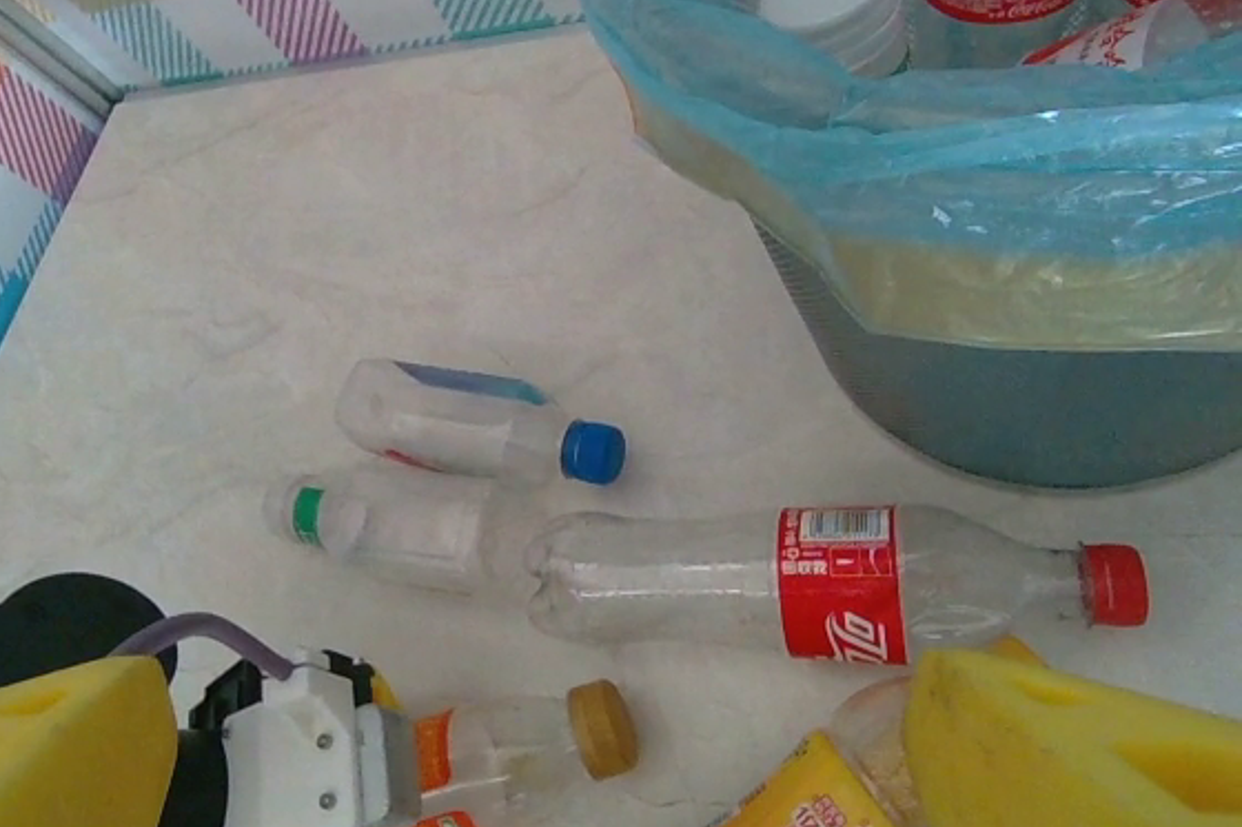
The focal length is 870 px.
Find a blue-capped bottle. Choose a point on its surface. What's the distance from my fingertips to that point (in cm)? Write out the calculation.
Where the fingertips would meet: at (535, 699), depth: about 9.3 cm
Blue-capped bottle: at (431, 417), depth: about 46.6 cm
Ahead = object depth - fingertip depth = 46.6 - 9.3 = 37.3 cm
Right of the fingertips: about -5.0 cm
Down from the fingertips: about -1.0 cm
Distance = sqrt(ahead^2 + right^2 + down^2) = sqrt(37.3^2 + (-5.0)^2 + (-1.0)^2) = 37.6 cm
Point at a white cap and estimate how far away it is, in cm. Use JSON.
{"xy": [835, 1], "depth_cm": 24.8}
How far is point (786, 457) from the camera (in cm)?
42.9
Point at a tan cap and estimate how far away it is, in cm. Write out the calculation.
Position in the image: (604, 728)
Edge pixels: (591, 683), (617, 774)
Apparent span = sqrt((617 - 591)^2 + (774 - 683)^2) = 95 px
Real span: about 3.9 cm
Depth = focal length * real span / apparent span = 870 * 3.9 / 95 = 35.7 cm
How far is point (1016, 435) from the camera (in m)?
0.300
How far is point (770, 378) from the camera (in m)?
0.451
